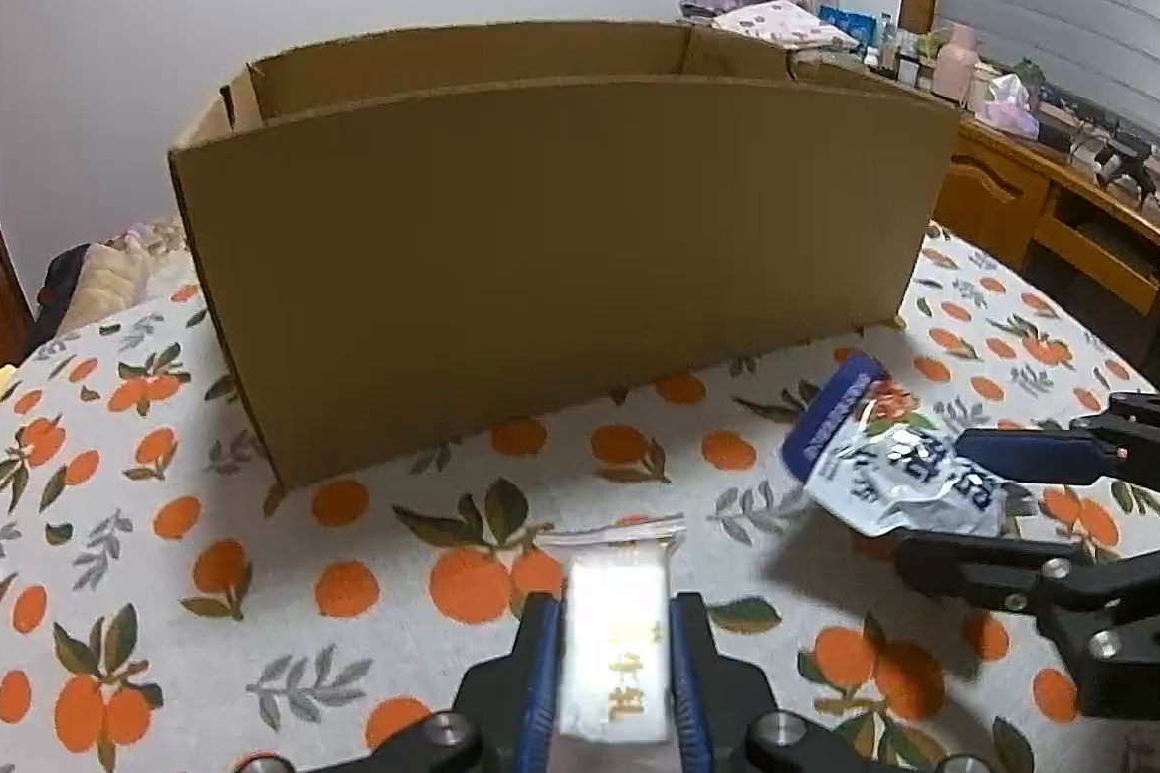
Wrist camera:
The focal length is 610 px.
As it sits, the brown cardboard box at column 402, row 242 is 12.3 cm tall.
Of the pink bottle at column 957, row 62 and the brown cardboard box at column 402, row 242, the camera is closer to the brown cardboard box.
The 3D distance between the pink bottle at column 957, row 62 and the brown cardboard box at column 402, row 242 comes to 181.6 cm.
